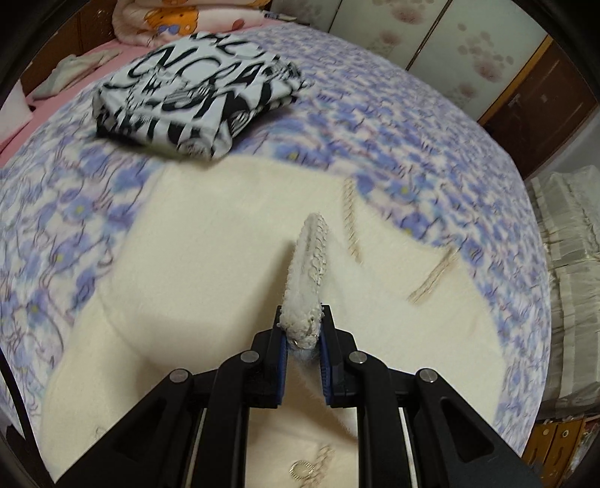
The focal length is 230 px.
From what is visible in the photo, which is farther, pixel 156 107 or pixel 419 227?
pixel 419 227

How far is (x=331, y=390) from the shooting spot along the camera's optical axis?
6.4cm

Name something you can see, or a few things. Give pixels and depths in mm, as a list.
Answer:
- cream fluffy garment (210, 263): 209 mm
- folded black-and-white printed cloth (195, 90): 247 mm

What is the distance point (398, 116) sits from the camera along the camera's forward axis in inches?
18.82

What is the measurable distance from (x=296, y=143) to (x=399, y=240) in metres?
0.202

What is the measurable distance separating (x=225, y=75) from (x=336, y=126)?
21.7cm

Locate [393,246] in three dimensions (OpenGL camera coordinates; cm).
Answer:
(11.9, 0.9, -27.7)

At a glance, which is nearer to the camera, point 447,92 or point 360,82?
point 360,82

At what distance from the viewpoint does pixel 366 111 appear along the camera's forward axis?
429mm

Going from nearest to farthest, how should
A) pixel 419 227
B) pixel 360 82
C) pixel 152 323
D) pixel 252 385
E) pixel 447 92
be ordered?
pixel 252 385
pixel 152 323
pixel 419 227
pixel 360 82
pixel 447 92

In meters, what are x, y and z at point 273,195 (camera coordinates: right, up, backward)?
(-0.028, 0.066, -0.256)

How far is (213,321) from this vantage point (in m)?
0.190

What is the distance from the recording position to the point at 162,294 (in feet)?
0.604

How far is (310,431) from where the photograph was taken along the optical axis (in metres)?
0.171

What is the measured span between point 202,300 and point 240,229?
0.081m

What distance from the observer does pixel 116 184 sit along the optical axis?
22.3 cm

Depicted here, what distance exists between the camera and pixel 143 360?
159 mm

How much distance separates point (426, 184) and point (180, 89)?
1.454 ft
